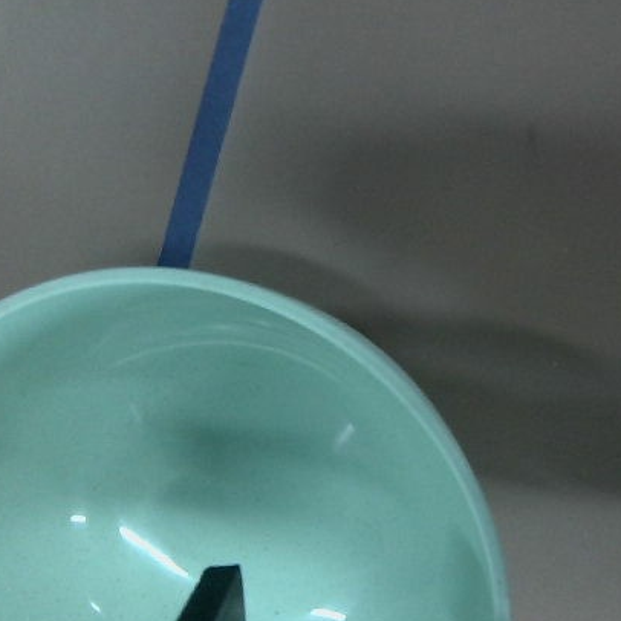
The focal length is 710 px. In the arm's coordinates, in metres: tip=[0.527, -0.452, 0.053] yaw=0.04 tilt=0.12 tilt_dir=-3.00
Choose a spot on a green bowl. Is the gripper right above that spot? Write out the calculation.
Green bowl: at (123, 432)
Going straight down, the gripper lands at: (458, 549)
Offset right in the picture ≈ -0.096 m
Offset up in the picture ≈ 0.023 m
Picture right, in the arm's axes = (cos(yaw), sin(yaw)) = (cos(0.04), sin(0.04)) = (0.999, 0.040)
Picture up, in the arm's axes = (-sin(yaw), cos(yaw)) = (-0.040, 0.999)
Move = offset right × picture right + offset up × picture up = -0.096 × (0.999, 0.040) + 0.023 × (-0.040, 0.999) = (-0.097, 0.019) m
New position = tip + move = (0.527, -0.452) + (-0.097, 0.019) = (0.430, -0.433) m
Length of the move = √((-0.097)² + 0.019²) = 0.099 m
Lined up (within 0.02 m)? 0.099 ≥ 0.02, so no
